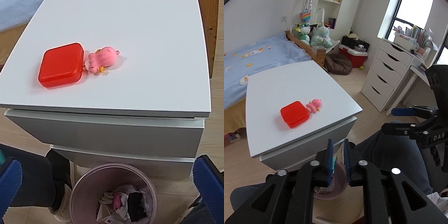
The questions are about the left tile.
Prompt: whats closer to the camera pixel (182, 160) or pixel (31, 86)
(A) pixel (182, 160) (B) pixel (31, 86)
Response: B

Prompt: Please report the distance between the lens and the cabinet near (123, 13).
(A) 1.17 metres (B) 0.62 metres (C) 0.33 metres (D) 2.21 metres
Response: C

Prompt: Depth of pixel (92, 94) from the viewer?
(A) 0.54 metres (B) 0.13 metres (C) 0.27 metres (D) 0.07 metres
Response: C

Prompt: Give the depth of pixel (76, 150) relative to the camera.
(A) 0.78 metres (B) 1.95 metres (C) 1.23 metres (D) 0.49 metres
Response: D

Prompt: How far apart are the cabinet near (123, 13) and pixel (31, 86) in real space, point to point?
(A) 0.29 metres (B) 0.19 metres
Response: B

